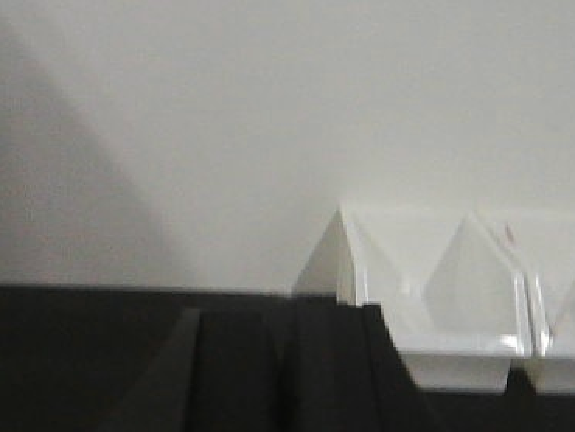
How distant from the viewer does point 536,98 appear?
0.85 meters

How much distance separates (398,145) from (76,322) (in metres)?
0.40

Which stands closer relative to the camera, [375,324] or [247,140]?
[375,324]

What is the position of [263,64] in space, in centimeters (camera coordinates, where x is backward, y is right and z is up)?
(-83.8, -2.8, 16.7)

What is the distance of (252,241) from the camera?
2.965 feet

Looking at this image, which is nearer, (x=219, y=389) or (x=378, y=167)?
(x=219, y=389)

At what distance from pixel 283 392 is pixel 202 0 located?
0.77m

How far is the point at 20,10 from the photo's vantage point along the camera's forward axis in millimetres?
816

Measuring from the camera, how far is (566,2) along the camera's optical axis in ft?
2.70

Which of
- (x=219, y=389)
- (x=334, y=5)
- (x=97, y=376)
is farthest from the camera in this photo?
(x=334, y=5)

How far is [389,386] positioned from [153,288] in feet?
2.77

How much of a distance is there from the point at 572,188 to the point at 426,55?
0.762 ft

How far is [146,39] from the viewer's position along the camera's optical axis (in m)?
0.83

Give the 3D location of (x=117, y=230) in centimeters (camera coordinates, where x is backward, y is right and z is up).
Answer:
(-89.6, -20.1, -1.8)

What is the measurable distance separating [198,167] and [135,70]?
12.9 centimetres

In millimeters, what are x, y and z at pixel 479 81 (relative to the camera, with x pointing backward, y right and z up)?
(-847, 212, 149)

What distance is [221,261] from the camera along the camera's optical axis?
0.91 meters

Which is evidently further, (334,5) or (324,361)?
(334,5)

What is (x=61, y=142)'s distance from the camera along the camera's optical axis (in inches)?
33.90

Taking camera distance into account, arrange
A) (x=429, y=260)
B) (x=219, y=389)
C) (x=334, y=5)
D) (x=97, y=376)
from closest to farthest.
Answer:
(x=219, y=389) < (x=97, y=376) < (x=334, y=5) < (x=429, y=260)

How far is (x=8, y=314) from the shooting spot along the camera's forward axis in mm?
837

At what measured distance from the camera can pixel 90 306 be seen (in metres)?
0.86

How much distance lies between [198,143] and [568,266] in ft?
1.48
